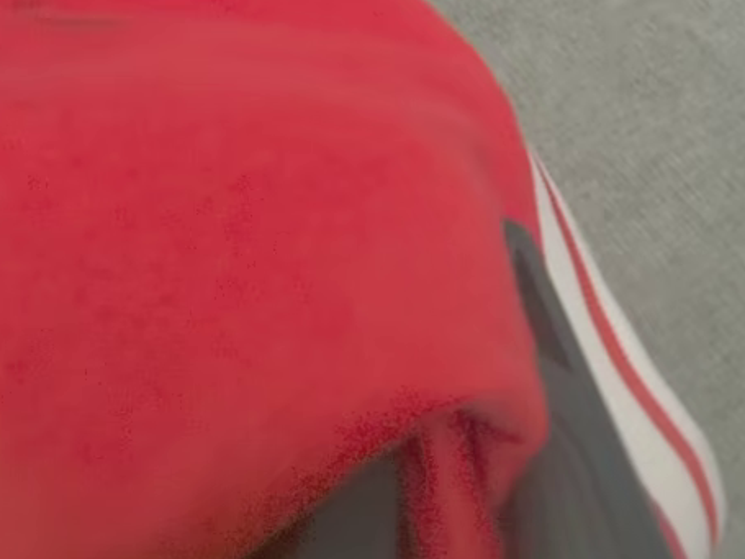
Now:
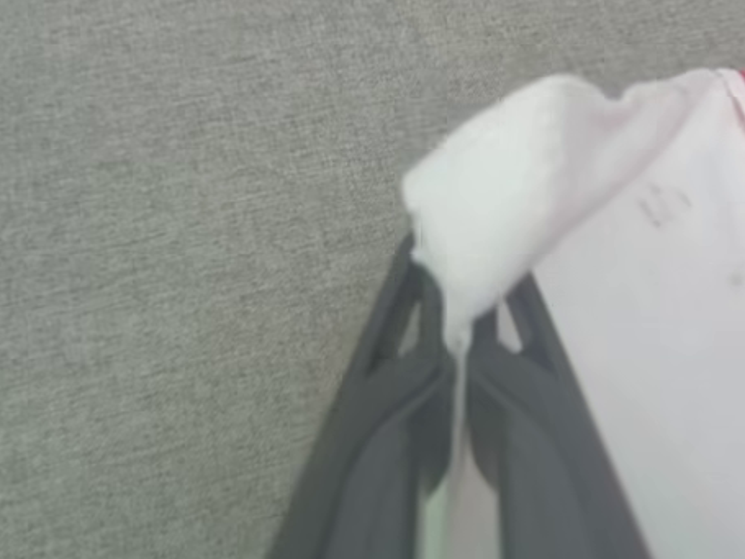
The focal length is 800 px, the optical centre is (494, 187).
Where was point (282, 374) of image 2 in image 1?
out of view
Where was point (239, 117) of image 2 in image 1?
out of view
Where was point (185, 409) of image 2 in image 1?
out of view
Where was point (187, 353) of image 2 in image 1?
out of view
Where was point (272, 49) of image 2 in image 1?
out of view
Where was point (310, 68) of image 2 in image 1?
out of view
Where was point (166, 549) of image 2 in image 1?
out of view
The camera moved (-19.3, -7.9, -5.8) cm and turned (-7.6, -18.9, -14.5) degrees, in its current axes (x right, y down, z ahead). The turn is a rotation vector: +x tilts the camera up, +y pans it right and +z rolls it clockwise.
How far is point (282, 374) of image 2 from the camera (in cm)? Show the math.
In image 1: out of view, so can't triangulate
Depth by eye: about 18.1 cm
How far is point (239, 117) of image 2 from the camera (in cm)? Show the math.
In image 1: out of view, so can't triangulate
Depth by eye: about 21.0 cm
